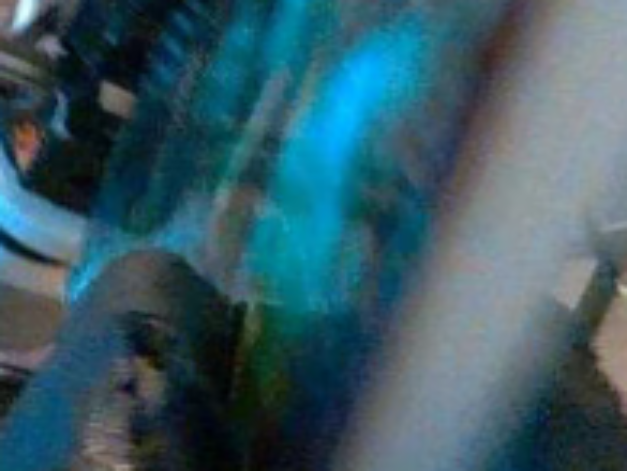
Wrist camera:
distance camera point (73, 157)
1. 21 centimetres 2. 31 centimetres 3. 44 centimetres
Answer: 1
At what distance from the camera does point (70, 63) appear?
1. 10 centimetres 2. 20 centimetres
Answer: 2
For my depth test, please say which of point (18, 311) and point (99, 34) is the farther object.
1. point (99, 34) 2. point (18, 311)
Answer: 2
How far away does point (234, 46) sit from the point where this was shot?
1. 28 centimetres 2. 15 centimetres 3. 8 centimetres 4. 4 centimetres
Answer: 2
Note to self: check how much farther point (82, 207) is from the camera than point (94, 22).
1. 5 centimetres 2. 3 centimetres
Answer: 2
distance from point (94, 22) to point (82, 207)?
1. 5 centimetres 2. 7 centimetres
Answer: 1
